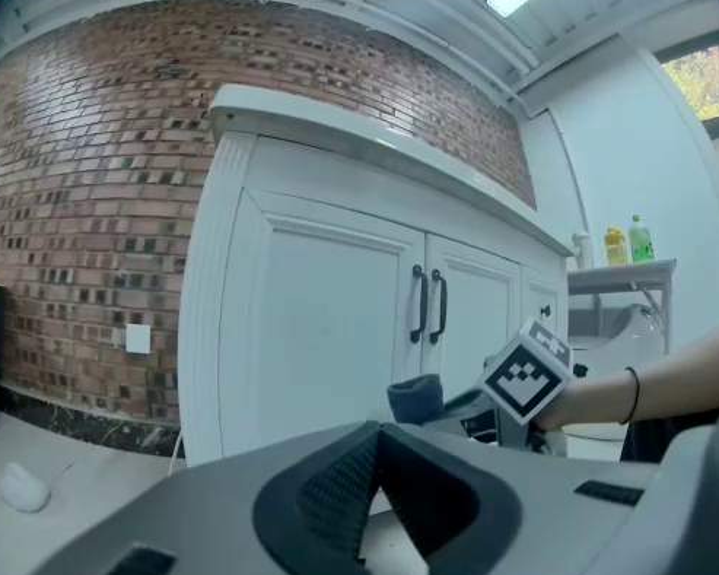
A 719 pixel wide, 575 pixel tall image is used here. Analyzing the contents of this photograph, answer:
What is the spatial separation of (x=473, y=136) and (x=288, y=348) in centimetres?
172.6

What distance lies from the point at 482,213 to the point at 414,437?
481mm

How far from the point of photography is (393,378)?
316 millimetres

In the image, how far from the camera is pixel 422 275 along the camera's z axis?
0.351m

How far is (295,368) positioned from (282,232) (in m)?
0.178

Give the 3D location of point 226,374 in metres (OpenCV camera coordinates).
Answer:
(-0.164, 0.102, 0.236)

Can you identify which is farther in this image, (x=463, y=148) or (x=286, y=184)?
(x=463, y=148)

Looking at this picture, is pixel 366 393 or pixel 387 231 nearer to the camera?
pixel 366 393

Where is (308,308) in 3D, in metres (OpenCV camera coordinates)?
(-0.067, 0.027, 0.286)

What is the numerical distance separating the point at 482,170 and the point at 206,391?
65.32 inches

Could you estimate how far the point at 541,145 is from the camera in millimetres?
1400

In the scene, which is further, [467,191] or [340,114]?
[467,191]

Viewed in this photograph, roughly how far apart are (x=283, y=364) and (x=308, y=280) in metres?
0.113

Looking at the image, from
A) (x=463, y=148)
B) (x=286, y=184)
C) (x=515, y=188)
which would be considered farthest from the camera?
(x=515, y=188)

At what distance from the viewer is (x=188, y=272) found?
9.23 inches

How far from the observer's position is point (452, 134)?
1.172m

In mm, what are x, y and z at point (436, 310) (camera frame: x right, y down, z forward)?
(131, 37, 356)

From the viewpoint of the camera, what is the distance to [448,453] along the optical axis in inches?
2.53

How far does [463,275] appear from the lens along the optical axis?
0.392 m

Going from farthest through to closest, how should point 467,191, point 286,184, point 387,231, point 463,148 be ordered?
point 463,148 > point 467,191 > point 387,231 > point 286,184

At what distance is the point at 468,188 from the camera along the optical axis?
14.85 inches

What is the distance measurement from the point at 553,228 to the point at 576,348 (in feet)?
2.054

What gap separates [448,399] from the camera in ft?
1.147
